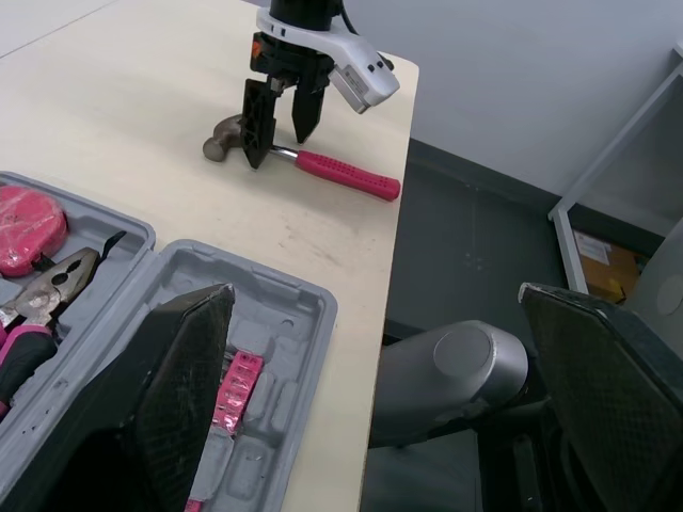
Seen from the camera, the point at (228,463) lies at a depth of 0.210 m.
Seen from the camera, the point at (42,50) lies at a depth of 0.398 m.
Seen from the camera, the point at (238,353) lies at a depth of 0.241 m.
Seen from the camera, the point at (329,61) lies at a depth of 0.324 m.
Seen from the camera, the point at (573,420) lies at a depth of 0.080 m.
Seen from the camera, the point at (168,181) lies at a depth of 0.333 m.
